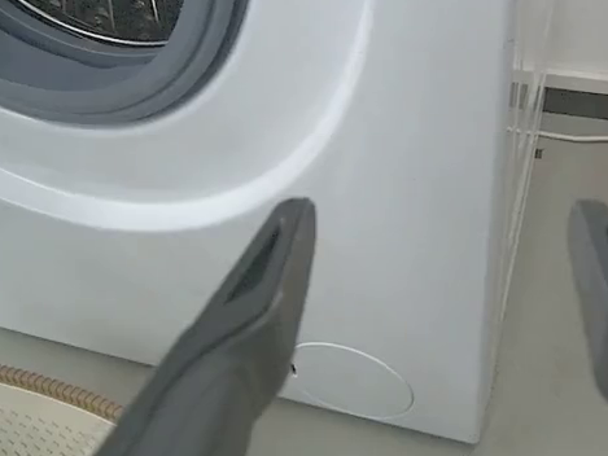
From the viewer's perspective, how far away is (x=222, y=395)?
0.08m

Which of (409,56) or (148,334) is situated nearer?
(409,56)

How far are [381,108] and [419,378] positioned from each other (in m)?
0.26

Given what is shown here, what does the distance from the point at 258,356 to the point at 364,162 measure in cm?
27.5

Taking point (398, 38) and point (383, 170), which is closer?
point (398, 38)

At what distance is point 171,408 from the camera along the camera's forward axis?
7.6 cm

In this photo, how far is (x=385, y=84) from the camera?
310mm

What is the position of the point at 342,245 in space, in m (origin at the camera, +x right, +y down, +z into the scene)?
(0.025, 0.010, 0.413)

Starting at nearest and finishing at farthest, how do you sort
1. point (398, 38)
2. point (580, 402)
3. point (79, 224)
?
1. point (398, 38)
2. point (79, 224)
3. point (580, 402)

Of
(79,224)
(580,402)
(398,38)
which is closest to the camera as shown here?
(398,38)

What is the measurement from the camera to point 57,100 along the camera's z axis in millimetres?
455

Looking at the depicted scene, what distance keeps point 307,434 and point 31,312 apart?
0.945 ft

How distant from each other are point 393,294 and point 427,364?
8.1 centimetres

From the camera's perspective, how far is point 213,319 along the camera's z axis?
8.8 centimetres

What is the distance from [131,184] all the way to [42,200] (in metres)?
0.09

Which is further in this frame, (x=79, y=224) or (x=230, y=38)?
(x=79, y=224)

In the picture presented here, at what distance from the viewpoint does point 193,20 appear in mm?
352

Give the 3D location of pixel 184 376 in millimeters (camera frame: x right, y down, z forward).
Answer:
(-14, 17, 81)

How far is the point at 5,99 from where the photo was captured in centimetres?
47.4

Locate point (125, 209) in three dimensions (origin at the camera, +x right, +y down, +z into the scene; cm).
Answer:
(-12.9, -1.6, 50.1)

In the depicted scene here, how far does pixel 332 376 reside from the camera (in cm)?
54.3

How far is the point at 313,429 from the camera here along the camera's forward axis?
618 millimetres

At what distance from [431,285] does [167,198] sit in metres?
0.20
